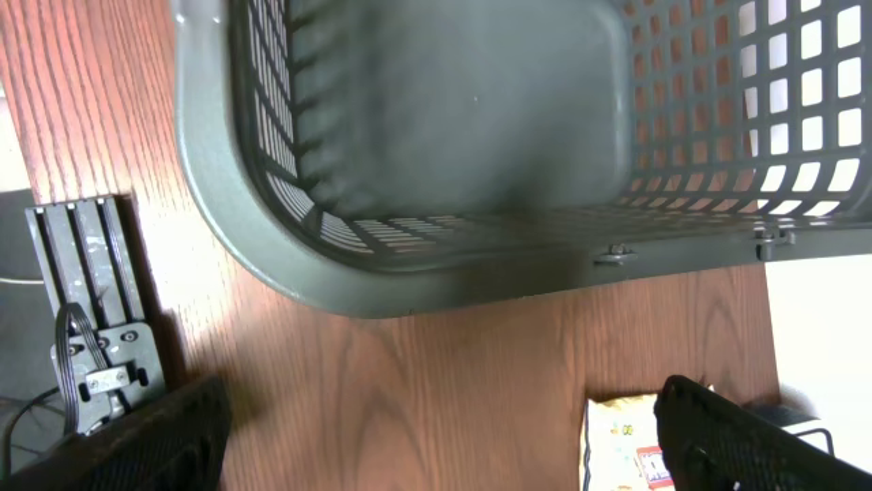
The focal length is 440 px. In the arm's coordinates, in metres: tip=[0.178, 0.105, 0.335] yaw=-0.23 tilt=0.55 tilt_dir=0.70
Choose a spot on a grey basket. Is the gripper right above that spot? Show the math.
Grey basket: at (722, 177)
Going straight down, the gripper lands at: (363, 327)
Offset right in the image ≈ 0.342 m
Offset up in the image ≈ 0.091 m
Image right, in the arm's axes = (cos(yaw), sin(yaw)) = (cos(-0.23), sin(-0.23)) = (0.974, -0.228)
Image up, in the arm's axes = (-sin(yaw), cos(yaw)) = (0.228, 0.974)
Move = offset right × image right + offset up × image up = 0.342 × (0.974, -0.228) + 0.091 × (0.228, 0.974) = (0.354, 0.011) m
Goal = tip + move = (0.178, 0.105) + (0.354, 0.011) = (0.532, 0.116) m
Distance to move = √(0.354² + 0.011²) = 0.354 m
Lined up (within 0.02 m)? 0.354 ≥ 0.02, so no
